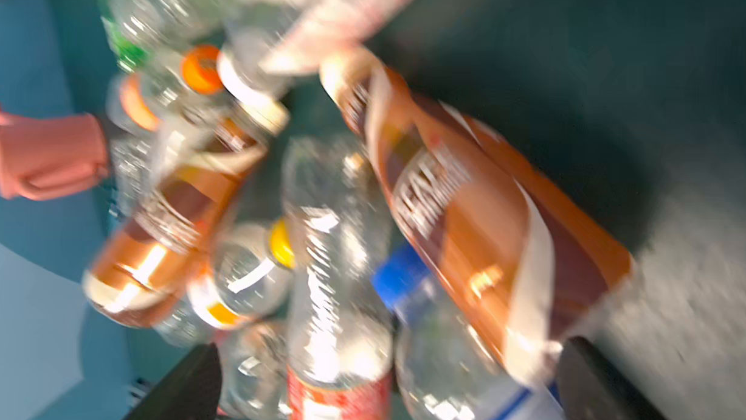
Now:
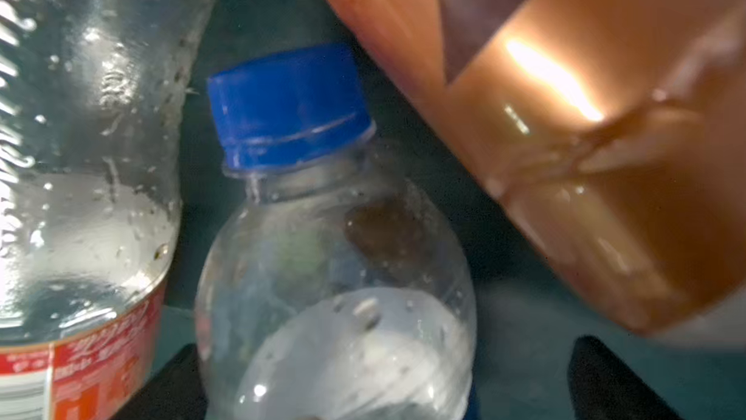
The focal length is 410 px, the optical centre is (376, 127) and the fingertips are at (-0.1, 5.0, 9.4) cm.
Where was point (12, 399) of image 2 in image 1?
out of view
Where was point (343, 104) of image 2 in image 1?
[419, 273]
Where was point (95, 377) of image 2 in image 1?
out of view
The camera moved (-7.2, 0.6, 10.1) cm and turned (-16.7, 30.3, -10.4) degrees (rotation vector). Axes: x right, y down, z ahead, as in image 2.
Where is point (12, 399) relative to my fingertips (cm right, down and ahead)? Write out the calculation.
Match in image 1: out of view, so can't triangulate
Depth by eye: about 9.4 cm
Right of the camera: about -8.4 cm
Down from the camera: about 5.9 cm
From the fingertips = (right, down, depth) - fingertips = (-8.4, 5.9, 9.4) - (-0.1, 5.0, 9.4) = (-8.3, 0.9, 0.0) cm
Between the fingers? no
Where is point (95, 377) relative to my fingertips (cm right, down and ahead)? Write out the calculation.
Match in image 1: out of view, so can't triangulate
Depth by eye: about 10.6 cm
Right of the camera: about -7.3 cm
Down from the camera: about 6.1 cm
From the fingertips = (right, down, depth) - fingertips = (-7.3, 6.1, 10.6) - (-0.1, 5.0, 9.4) = (-7.2, 1.1, 1.2) cm
Between the fingers? no
